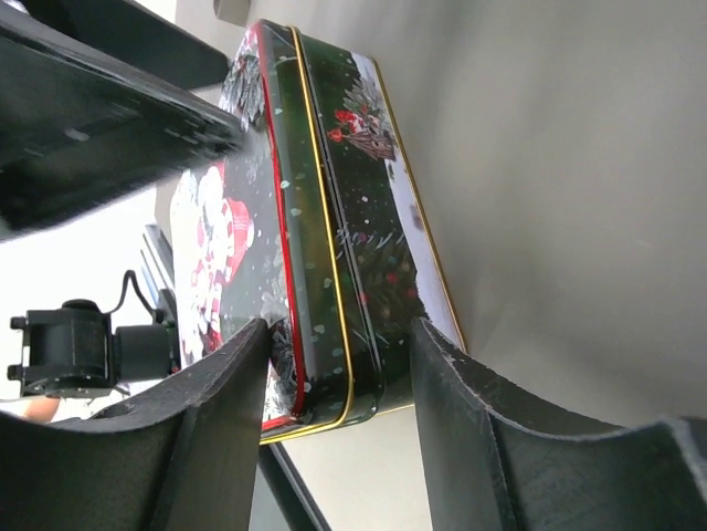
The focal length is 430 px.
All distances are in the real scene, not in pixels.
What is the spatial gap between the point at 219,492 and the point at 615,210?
0.125 meters

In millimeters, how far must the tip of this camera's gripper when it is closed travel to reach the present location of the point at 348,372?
22

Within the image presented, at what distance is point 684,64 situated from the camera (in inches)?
4.33

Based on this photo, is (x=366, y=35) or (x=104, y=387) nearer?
(x=366, y=35)

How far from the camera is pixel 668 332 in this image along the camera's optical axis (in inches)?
4.39

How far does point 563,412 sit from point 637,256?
0.067 metres

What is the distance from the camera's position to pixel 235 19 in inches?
13.89

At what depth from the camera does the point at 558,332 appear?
0.447 ft

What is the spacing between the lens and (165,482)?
6.2cm

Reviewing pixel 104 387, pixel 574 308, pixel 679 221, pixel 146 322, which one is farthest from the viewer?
pixel 146 322

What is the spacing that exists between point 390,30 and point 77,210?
15.8cm

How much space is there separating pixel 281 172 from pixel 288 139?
0.044ft

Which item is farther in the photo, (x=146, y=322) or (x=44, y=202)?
(x=146, y=322)

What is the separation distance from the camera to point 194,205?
0.236 m

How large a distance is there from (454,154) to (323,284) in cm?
7.9

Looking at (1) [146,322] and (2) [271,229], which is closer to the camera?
(2) [271,229]

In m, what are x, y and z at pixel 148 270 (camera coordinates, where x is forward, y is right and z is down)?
(0.669, -0.318, 0.002)

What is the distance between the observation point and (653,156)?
0.115 meters

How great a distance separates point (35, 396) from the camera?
39.6 centimetres

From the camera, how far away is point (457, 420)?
90 mm

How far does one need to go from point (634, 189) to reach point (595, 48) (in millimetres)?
45

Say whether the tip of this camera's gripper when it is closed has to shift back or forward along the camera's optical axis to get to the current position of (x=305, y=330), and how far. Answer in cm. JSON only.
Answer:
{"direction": "back", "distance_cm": 1.9}

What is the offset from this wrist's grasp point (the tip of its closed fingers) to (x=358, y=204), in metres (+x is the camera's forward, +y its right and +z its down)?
(0.007, 0.006, -0.044)

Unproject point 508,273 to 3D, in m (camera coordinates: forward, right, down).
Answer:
(0.152, 0.055, 0.002)

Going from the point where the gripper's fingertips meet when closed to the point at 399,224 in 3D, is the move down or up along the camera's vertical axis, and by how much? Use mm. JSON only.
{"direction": "up", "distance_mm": 37}

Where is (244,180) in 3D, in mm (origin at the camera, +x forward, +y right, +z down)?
(174, -44, -35)

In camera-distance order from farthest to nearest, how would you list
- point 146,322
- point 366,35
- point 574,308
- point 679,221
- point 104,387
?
point 146,322, point 104,387, point 366,35, point 574,308, point 679,221
